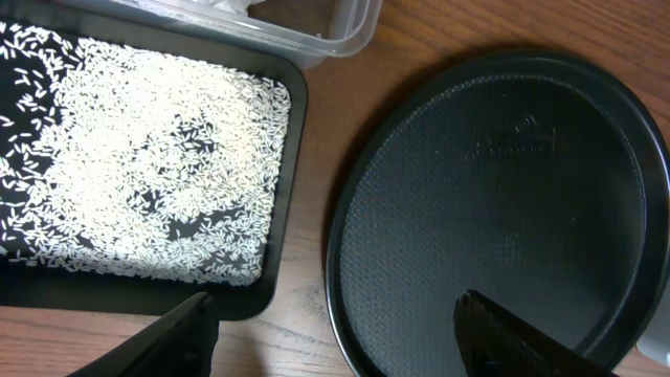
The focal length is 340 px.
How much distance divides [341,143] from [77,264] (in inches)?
8.57

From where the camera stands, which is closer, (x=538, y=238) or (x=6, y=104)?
(x=6, y=104)

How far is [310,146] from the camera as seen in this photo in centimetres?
27.6

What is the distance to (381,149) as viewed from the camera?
0.282 m

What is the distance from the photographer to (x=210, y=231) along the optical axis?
0.265 meters

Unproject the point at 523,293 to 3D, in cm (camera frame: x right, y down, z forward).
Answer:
(18.4, 10.4, 33.6)

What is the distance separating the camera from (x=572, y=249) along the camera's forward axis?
0.339m

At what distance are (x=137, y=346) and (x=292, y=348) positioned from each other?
263mm

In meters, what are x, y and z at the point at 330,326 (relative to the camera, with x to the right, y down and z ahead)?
(-0.008, 0.123, 0.304)

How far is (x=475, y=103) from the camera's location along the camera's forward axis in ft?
0.963

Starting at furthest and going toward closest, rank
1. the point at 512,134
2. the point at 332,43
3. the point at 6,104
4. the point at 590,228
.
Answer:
the point at 590,228, the point at 512,134, the point at 6,104, the point at 332,43

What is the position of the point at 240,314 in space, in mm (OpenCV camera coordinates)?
(-76, 97, 261)

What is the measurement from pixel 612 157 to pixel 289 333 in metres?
0.353

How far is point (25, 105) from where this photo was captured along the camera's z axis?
227mm

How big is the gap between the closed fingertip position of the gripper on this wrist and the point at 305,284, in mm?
206

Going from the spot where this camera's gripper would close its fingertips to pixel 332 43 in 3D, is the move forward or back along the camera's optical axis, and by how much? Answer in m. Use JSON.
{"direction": "forward", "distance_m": 0.078}

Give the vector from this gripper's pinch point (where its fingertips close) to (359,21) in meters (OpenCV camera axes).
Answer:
(0.012, -0.123, 0.086)

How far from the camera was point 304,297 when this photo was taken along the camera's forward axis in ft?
0.969

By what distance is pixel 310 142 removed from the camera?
0.275 meters

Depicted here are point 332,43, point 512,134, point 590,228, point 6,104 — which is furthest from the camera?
point 590,228

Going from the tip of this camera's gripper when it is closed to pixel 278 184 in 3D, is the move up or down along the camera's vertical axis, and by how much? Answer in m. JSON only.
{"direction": "up", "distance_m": 0.037}

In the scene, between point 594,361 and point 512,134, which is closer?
point 512,134

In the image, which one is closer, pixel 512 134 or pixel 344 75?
pixel 344 75

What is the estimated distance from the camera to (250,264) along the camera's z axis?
277mm

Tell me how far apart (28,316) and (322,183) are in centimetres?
25.3

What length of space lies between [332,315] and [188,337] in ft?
0.741

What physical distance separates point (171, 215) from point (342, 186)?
0.441 ft
